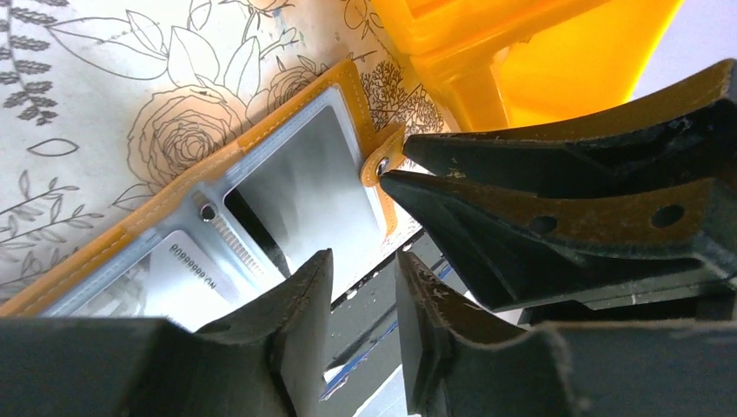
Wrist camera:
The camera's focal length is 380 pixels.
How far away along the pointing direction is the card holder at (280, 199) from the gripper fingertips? Roughly 0.013 m ahead of the tips.
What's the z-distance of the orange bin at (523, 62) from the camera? Somewhere near 0.234 m.
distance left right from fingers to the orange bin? Best guess: 0.099 m to the right.
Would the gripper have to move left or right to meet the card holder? I'm going with left.
